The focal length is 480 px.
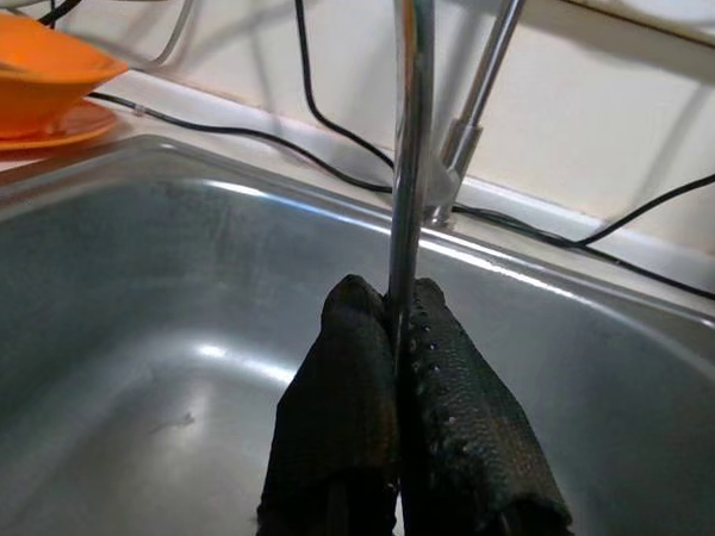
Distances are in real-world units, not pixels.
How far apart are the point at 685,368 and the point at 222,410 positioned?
1.159 feet

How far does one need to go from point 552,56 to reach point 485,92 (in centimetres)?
8.5

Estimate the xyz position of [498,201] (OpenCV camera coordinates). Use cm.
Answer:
(13.5, -6.3, 45.6)

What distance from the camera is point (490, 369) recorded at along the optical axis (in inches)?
2.71

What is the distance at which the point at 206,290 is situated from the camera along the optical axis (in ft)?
1.328

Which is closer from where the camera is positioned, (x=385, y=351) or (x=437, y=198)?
(x=385, y=351)

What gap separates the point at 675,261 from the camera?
453 millimetres

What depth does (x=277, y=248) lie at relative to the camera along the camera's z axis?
1.299 feet

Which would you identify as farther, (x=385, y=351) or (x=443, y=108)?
(x=443, y=108)

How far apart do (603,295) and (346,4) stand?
332 millimetres

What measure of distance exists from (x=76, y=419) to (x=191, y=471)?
8.9cm

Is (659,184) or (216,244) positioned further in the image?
(659,184)

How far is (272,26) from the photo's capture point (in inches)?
17.22

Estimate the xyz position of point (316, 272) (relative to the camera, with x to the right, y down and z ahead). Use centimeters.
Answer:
(-3.5, 0.4, 40.1)

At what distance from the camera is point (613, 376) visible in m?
0.367

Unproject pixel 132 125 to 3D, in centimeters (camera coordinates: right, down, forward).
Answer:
(-20.2, -12.8, 42.4)

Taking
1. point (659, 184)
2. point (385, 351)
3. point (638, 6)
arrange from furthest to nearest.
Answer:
point (659, 184), point (638, 6), point (385, 351)

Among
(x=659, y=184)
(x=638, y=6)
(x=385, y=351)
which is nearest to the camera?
(x=385, y=351)

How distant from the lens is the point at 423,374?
0.222ft

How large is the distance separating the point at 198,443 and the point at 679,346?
36.7cm

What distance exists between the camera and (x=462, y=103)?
1.425 ft

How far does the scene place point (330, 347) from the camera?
7.0cm

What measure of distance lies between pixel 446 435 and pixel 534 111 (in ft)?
1.393
